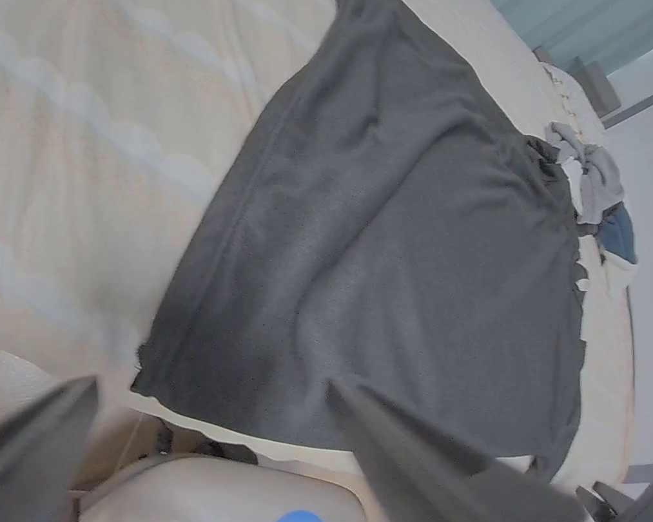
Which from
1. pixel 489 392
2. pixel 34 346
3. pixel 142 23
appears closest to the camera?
pixel 34 346

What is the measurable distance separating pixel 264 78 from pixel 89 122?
0.108 m

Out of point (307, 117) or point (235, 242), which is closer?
point (235, 242)

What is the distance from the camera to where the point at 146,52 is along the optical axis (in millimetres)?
129

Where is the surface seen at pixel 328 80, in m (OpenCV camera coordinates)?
(0.007, -0.114, 0.201)

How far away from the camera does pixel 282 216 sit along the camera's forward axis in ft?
0.505

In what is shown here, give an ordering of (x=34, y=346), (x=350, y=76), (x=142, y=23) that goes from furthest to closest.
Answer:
(x=350, y=76) → (x=142, y=23) → (x=34, y=346)

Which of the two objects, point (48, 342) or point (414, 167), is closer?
point (48, 342)

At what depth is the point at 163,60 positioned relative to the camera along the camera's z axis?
0.444 ft

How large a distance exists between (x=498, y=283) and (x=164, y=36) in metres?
0.317

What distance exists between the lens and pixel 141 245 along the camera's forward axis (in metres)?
0.116

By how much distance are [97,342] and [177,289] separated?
0.038 metres

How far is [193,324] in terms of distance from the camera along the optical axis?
122mm

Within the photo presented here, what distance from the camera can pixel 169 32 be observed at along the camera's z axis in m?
0.141

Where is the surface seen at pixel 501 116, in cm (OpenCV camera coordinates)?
(25.5, -18.8, 44.3)

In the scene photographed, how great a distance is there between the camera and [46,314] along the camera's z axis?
0.310ft

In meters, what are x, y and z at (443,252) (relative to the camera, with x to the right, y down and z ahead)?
(0.083, -0.005, 0.243)

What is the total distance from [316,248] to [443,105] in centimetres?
24.0

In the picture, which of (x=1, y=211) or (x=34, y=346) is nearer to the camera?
(x=1, y=211)

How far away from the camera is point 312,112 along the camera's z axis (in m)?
0.184

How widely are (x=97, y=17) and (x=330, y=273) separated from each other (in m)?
0.177

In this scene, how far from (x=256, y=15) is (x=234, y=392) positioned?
0.228m

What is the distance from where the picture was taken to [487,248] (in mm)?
297
